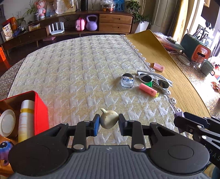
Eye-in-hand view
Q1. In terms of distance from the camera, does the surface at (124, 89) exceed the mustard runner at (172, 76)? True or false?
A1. false

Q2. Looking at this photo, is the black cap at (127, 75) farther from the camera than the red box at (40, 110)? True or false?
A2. true

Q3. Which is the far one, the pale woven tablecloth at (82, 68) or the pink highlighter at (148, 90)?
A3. the pale woven tablecloth

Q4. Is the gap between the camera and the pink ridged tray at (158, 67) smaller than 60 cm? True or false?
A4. true

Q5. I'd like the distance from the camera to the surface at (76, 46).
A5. 41.7 cm

